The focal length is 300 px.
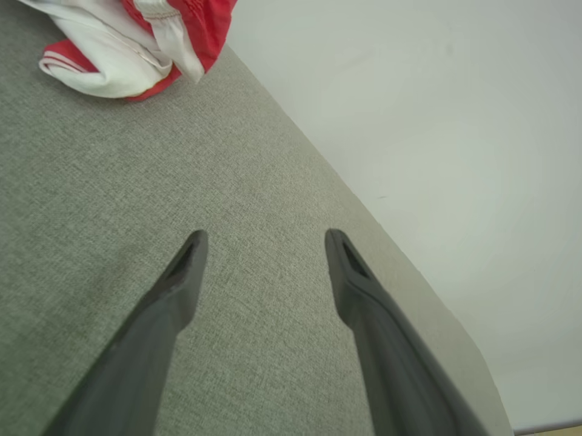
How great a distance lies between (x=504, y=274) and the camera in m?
0.74

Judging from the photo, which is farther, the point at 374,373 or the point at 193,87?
the point at 193,87

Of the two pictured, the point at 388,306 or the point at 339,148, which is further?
the point at 339,148

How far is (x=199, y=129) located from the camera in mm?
208

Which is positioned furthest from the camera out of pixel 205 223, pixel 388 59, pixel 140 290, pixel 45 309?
pixel 388 59

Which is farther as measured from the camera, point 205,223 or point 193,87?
point 193,87

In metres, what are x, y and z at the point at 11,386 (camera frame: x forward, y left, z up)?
(0.084, 0.094, -0.057)

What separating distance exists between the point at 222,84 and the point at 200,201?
5.78 inches

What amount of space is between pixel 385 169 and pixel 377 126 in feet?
0.30

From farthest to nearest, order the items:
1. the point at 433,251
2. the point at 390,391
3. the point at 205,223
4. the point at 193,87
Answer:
1. the point at 433,251
2. the point at 193,87
3. the point at 205,223
4. the point at 390,391

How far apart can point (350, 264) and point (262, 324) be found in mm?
100

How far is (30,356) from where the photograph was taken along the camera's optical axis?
91 millimetres

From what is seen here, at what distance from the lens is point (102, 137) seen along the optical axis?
14.4cm

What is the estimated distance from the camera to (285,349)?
0.577 ft

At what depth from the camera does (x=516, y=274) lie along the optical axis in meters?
0.74

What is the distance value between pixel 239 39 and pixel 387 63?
0.869 ft

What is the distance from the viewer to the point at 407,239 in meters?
0.73

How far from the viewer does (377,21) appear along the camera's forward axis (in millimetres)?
513

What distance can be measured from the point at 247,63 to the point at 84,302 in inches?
21.29

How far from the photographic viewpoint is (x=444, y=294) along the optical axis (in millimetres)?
796

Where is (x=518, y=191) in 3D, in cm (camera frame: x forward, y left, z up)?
(64.2, -46.5, 5.4)

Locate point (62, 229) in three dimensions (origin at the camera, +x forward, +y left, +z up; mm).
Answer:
(113, 95, -4)

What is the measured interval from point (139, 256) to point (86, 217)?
29 millimetres
